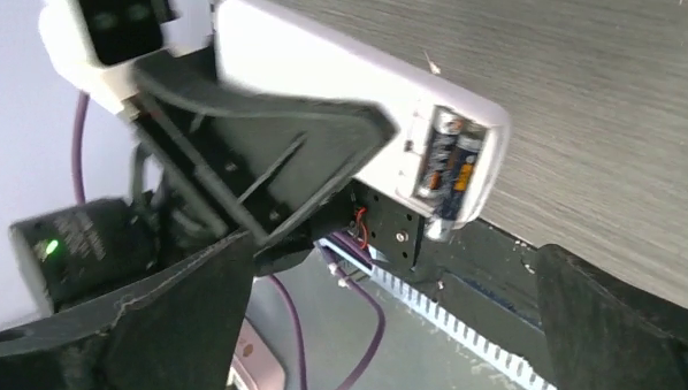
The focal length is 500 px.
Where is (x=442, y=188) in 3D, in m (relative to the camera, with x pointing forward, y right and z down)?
(0.191, 0.039, -0.003)

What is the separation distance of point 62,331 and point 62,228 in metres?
0.210

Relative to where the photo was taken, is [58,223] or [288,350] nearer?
[58,223]

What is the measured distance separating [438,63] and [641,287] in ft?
0.666

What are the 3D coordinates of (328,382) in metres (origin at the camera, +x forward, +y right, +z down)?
(0.658, -0.019, 0.246)

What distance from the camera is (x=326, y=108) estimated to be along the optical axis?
19.4 centimetres

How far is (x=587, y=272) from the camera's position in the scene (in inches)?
4.27

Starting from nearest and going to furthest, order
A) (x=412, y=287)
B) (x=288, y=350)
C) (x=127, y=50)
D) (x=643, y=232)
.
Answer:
(x=127, y=50), (x=643, y=232), (x=412, y=287), (x=288, y=350)

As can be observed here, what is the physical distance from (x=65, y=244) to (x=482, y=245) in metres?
0.271

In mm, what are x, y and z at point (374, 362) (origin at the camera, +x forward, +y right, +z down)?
(555, 35, 188)

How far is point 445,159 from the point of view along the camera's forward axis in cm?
18.4

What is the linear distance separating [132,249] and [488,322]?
0.884 ft

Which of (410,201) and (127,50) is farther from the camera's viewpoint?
(127,50)

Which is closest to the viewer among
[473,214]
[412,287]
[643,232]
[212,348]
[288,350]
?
[212,348]

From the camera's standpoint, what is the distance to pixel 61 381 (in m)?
0.071

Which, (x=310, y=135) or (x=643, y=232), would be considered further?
(x=643, y=232)

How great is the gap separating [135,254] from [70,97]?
1.322ft

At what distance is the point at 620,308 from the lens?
0.087 m

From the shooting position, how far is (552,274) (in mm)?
127

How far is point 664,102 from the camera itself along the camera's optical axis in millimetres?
247

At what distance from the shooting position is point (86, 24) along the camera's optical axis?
0.239 metres

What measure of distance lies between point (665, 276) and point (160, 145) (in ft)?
0.941

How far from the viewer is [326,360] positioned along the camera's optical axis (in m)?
0.644
